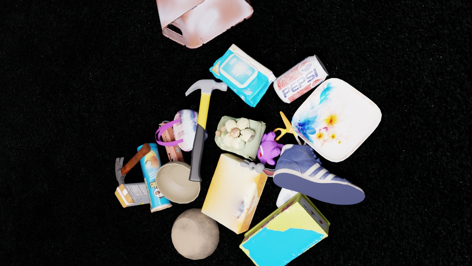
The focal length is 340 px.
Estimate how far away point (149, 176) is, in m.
1.131
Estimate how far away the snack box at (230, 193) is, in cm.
100.7
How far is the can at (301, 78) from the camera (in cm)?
92.6
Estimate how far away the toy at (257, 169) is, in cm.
93.3
